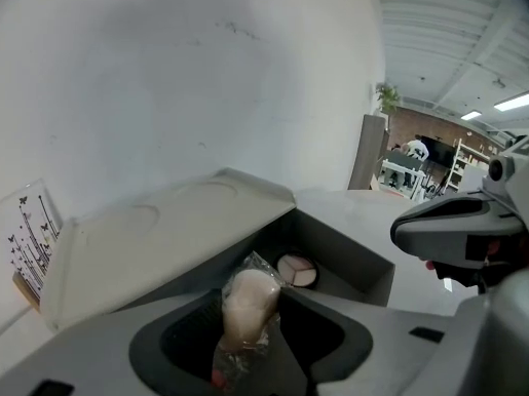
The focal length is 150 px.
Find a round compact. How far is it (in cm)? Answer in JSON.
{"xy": [298, 270], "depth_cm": 15.1}
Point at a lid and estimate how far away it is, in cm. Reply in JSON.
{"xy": [113, 256], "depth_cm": 9.7}
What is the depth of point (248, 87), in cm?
21.2
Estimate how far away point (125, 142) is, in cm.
14.0
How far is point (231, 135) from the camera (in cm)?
23.3
